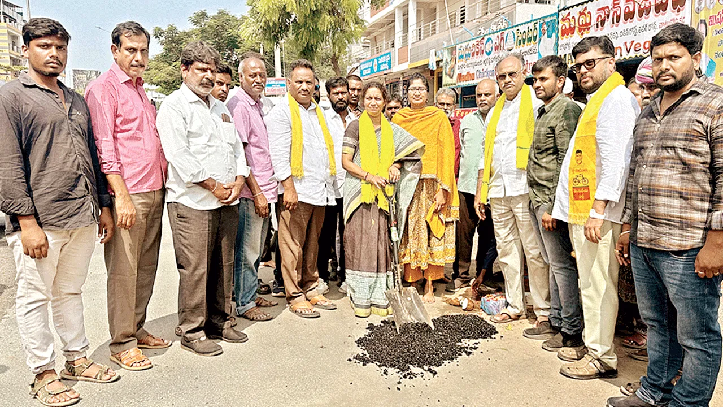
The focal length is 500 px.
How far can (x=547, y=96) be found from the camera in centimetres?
358

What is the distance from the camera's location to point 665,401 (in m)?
2.69

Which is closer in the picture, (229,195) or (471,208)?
(229,195)

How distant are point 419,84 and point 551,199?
172 cm

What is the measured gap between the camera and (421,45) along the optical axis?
20.0 metres

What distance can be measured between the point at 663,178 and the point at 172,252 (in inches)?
231

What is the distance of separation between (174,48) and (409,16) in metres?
18.9

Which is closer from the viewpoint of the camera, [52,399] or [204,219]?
[52,399]

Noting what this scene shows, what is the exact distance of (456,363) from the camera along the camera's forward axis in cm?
345

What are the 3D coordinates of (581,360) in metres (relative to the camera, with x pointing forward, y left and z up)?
(3.33, -1.45, -1.04)

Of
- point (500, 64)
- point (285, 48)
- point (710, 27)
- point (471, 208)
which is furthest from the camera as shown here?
point (285, 48)

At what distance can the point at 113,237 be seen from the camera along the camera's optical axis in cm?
330

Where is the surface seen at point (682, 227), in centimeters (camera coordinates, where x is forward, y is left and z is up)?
(237, -151, -11)

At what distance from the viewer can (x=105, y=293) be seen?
196 inches

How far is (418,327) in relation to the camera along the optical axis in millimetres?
3920

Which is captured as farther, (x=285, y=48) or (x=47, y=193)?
(x=285, y=48)

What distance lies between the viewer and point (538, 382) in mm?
3148

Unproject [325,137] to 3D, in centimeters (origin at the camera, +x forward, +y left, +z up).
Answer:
(462, 33, 60)

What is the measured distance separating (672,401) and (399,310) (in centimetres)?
195

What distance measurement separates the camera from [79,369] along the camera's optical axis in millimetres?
3180

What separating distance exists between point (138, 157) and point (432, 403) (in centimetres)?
240

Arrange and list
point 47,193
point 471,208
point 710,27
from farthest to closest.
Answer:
point 710,27, point 471,208, point 47,193

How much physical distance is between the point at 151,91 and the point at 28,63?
100 ft
